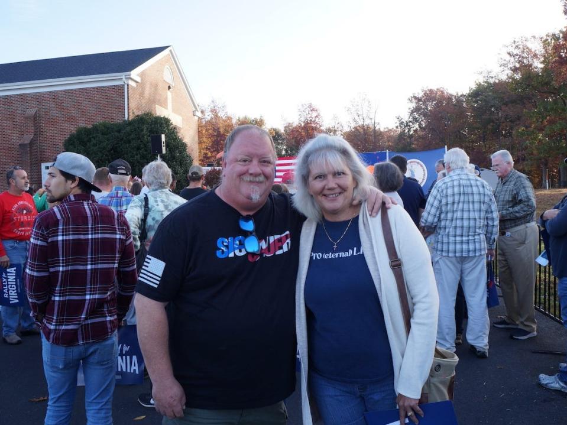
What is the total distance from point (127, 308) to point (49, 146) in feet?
77.1

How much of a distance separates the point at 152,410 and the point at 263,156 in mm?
3004

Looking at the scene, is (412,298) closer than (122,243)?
Yes

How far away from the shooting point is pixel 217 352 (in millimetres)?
2119

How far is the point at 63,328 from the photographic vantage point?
9.11 ft

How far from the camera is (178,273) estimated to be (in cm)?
208

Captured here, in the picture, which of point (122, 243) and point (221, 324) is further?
point (122, 243)

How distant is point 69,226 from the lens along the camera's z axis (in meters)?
2.80

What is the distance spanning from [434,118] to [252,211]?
130 feet

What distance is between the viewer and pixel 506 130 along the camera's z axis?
122 ft

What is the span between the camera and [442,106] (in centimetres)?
3871

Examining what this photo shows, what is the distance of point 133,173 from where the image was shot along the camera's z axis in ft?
69.1

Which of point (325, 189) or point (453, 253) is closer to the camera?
point (325, 189)

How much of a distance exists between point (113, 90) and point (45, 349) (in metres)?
22.1

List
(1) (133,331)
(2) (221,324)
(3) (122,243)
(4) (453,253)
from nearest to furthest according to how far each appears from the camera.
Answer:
(2) (221,324) < (3) (122,243) < (1) (133,331) < (4) (453,253)

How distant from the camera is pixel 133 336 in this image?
12.1 ft

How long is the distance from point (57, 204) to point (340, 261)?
191 centimetres

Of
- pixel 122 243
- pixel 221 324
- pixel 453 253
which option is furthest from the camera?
pixel 453 253

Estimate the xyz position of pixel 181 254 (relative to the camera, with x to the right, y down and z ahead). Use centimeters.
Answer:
(-48, 20, 209)

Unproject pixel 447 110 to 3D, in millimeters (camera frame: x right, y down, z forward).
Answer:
(13961, -8719, 38210)

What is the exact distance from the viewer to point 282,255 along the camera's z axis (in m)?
2.27

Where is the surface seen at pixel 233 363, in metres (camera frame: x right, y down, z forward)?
(-0.24, 0.72, 2.13)

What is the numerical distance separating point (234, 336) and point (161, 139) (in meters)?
13.4
